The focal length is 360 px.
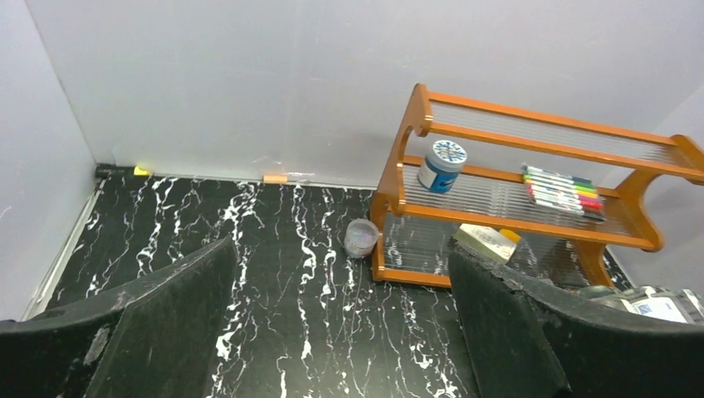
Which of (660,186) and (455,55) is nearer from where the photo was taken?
(455,55)

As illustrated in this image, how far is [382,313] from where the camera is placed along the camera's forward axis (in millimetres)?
620

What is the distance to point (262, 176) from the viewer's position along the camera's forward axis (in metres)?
0.783

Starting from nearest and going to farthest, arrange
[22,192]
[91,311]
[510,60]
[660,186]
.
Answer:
[91,311] → [22,192] → [510,60] → [660,186]

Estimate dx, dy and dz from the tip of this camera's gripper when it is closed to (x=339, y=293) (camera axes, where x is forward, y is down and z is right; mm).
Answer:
(481, 143, -9)

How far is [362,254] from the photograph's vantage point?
676 millimetres

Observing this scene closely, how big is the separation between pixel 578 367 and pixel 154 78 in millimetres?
705

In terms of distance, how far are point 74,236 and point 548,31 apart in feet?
2.941

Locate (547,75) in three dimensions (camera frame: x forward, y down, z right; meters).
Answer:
(0.688, -0.247, 0.391)

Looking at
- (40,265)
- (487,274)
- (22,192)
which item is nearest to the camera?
(487,274)

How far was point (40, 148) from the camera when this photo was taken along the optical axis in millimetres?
548

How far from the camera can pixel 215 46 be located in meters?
0.585

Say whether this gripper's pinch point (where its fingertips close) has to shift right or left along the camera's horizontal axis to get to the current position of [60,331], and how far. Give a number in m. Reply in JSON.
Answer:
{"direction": "left", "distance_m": 0.044}

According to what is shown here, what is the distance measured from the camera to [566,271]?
767mm

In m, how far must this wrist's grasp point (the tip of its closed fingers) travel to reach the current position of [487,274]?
0.062

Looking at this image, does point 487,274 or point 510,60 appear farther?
point 510,60

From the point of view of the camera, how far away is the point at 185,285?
103mm

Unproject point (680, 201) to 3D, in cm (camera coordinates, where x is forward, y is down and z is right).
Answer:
(74.2, -0.3, 70.1)

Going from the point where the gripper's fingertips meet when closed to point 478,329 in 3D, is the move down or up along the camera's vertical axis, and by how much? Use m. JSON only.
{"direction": "down", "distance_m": 0.023}

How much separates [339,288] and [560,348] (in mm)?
583

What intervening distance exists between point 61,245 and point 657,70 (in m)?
1.151

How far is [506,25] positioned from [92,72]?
0.706m

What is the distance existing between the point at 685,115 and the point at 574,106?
235 millimetres

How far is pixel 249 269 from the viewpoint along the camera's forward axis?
62.7 cm

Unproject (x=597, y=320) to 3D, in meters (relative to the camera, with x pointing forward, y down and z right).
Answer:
(0.066, 0.022, 0.047)

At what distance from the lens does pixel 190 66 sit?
0.605 m

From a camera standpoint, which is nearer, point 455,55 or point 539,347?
point 539,347
